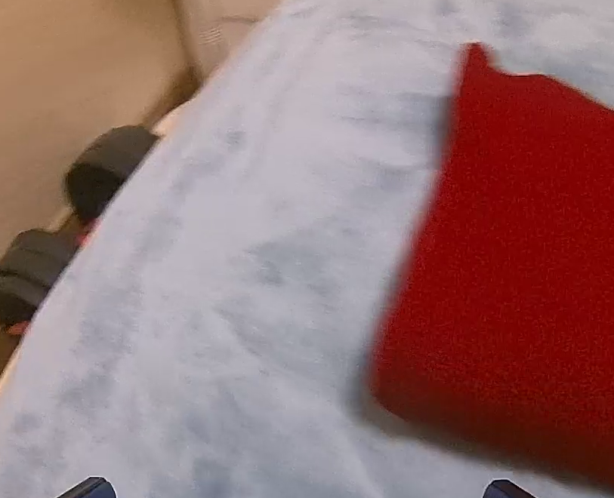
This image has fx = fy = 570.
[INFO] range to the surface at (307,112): 0.398 m
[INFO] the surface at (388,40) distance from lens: 0.468 m
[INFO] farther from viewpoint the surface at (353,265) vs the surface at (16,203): the surface at (16,203)
